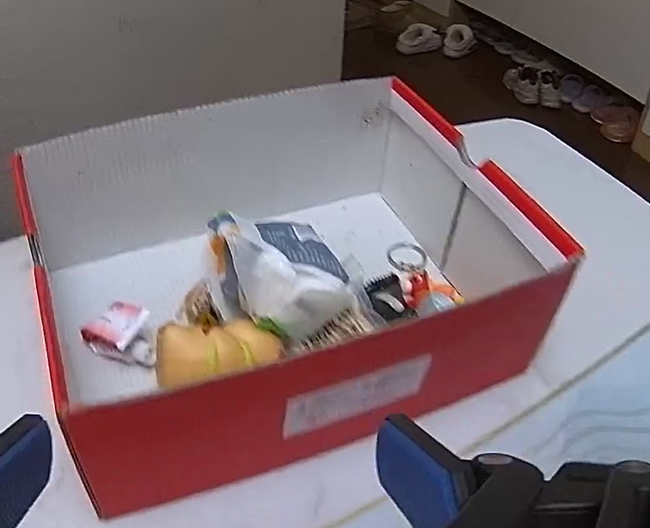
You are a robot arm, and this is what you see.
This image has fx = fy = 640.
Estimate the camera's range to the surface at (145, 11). I'd estimate 109cm.
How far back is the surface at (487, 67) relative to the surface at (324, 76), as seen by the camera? My estimate is 109cm.
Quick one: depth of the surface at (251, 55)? Depth: 130cm.
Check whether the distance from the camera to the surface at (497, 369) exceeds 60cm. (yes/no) No.
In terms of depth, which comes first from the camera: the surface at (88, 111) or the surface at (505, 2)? The surface at (88, 111), I think.
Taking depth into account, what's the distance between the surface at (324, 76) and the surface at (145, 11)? Estimated: 49cm.
